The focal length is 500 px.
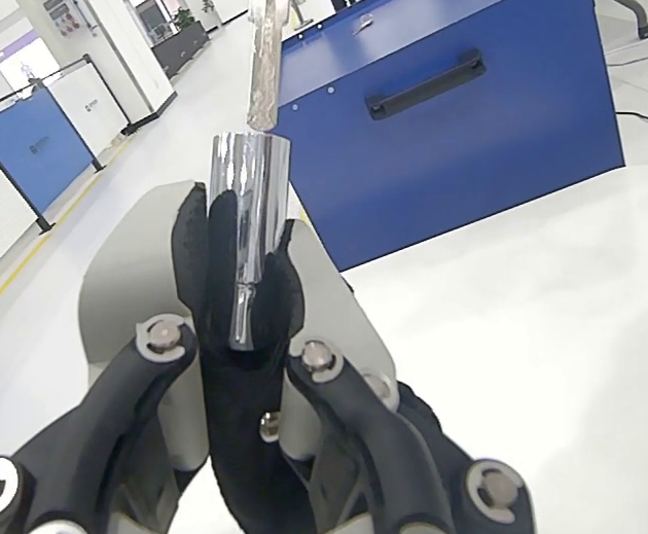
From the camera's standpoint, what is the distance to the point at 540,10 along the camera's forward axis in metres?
0.571

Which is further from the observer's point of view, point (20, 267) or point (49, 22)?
point (49, 22)

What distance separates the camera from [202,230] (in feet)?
0.365

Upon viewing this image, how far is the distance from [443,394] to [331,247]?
31.7 centimetres

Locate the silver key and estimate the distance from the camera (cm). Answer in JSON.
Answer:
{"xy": [267, 32], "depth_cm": 12.2}

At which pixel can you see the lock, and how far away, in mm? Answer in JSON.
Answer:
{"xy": [251, 217], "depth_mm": 109}

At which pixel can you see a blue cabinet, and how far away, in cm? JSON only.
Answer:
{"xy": [441, 103], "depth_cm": 62.0}

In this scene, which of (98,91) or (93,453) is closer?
(93,453)

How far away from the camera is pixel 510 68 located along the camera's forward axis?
0.601 meters

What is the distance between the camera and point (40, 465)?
0.072 metres

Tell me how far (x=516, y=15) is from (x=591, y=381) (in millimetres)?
408

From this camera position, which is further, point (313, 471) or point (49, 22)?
point (49, 22)

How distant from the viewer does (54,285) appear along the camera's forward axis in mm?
2879

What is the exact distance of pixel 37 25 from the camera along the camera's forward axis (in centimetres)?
486.6

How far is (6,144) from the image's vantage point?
3916mm

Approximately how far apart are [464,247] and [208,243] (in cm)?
53.2

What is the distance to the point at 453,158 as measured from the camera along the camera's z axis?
0.654 m

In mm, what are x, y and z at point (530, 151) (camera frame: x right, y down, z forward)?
(258, -145, 649)

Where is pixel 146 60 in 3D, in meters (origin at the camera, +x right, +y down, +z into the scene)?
(-2.290, -2.698, 6.000)

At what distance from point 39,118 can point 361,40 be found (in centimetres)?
477.3
